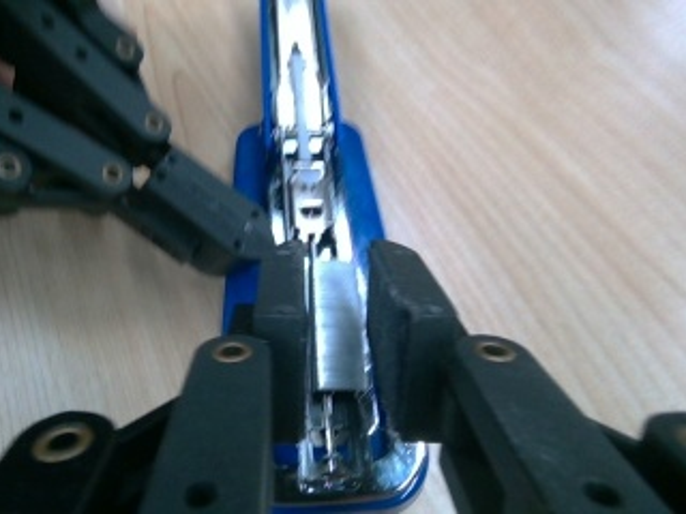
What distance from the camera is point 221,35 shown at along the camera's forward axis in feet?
0.70

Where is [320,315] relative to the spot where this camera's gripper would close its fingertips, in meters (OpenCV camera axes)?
(-0.003, 0.006, -0.012)

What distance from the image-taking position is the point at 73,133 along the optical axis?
10.4 cm

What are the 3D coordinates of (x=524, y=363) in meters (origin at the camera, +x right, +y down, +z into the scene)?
(0.025, 0.015, 0.068)

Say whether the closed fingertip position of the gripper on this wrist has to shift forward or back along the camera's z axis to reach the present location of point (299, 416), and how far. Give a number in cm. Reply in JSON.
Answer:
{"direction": "back", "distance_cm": 3.9}

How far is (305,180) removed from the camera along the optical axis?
0.14 metres

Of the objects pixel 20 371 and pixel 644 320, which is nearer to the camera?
pixel 20 371

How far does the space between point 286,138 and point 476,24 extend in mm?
140

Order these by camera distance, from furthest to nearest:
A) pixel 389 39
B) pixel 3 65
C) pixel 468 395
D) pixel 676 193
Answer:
pixel 389 39 → pixel 676 193 → pixel 3 65 → pixel 468 395

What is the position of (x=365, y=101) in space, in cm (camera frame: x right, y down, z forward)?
(0.9, -6.7, 20.2)

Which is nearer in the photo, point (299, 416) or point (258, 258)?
point (299, 416)

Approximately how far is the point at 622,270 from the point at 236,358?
6.27 inches

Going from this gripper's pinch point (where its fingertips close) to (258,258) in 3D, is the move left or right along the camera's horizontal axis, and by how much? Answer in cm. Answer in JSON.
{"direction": "left", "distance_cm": 2.2}

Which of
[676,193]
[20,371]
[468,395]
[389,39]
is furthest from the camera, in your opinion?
[389,39]

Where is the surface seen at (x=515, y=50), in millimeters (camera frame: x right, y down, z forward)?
(80, -97, 226)

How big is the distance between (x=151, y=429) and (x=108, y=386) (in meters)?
0.09

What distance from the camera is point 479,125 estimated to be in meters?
0.20

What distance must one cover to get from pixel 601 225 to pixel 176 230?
15.3 centimetres

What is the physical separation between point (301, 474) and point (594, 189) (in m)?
0.15

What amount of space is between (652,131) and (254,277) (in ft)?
0.60

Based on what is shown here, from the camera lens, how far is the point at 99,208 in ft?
0.37

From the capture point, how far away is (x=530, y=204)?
184mm

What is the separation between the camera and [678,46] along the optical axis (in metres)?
0.24

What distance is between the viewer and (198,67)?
203 millimetres

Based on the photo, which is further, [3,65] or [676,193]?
[676,193]

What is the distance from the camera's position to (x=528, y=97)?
212 millimetres

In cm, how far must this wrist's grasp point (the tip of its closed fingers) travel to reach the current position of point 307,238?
2.3
